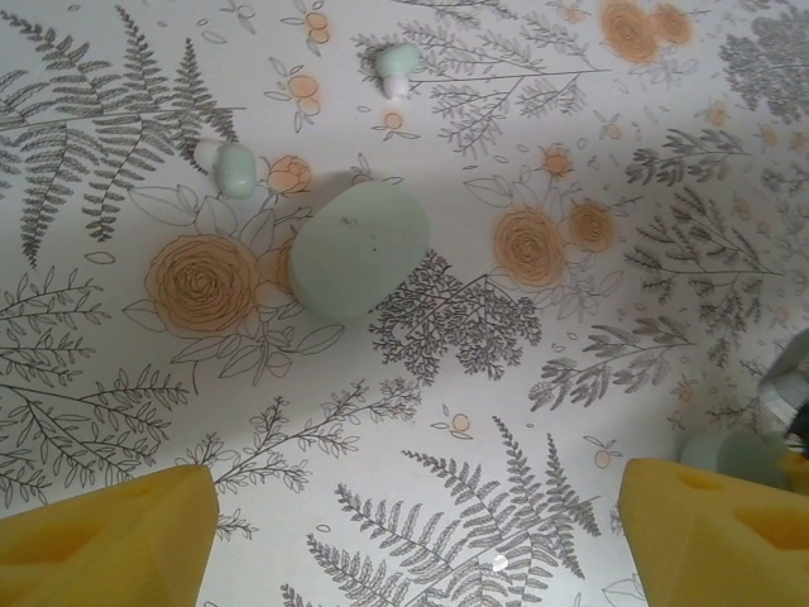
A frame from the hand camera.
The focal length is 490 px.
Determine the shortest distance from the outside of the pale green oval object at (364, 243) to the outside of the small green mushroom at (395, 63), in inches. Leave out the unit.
2
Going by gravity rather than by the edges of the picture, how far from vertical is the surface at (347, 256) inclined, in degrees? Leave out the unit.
82
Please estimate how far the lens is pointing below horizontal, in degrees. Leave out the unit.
67
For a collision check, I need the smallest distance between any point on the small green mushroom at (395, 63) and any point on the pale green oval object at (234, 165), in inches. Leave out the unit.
3
